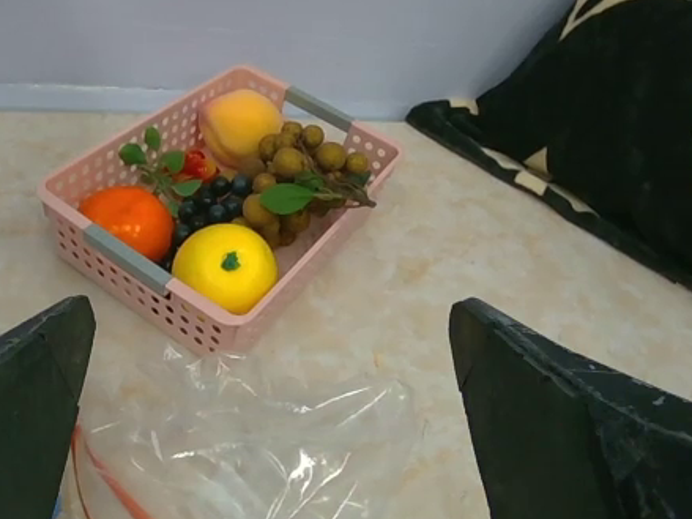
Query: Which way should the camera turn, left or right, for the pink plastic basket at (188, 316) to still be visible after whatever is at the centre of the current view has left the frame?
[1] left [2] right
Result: [1] left
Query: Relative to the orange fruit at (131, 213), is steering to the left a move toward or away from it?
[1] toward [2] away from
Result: [1] toward
